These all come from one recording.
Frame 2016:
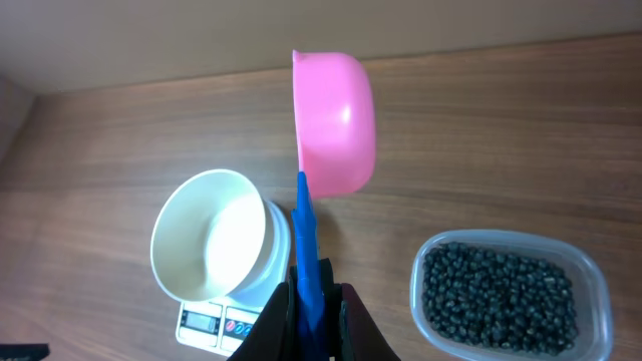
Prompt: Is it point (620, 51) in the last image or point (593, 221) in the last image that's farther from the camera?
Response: Point (620, 51) in the last image

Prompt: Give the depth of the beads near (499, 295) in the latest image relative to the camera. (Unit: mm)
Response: 319 mm

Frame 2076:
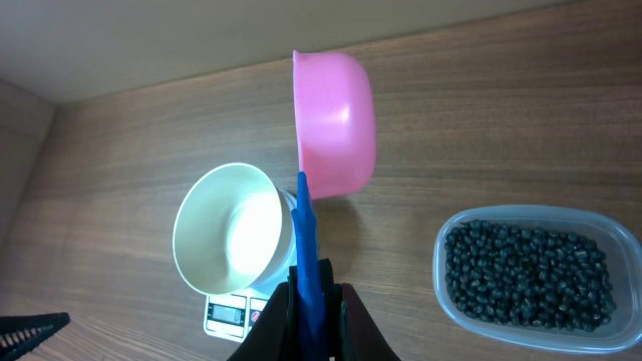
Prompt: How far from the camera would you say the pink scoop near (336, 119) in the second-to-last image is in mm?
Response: 117 mm

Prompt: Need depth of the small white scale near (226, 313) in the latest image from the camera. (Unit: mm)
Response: 461 mm

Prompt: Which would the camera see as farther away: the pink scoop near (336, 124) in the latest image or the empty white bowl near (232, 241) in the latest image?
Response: The empty white bowl

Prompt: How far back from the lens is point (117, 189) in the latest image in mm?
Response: 684 mm

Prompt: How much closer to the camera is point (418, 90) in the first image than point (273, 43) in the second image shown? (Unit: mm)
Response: 81 mm

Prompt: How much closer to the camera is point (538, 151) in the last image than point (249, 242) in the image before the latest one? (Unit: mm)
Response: 71 mm

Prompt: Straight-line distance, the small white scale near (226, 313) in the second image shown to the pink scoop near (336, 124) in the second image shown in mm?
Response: 426 mm

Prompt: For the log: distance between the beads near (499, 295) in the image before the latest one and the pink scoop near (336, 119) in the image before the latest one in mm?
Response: 298 mm

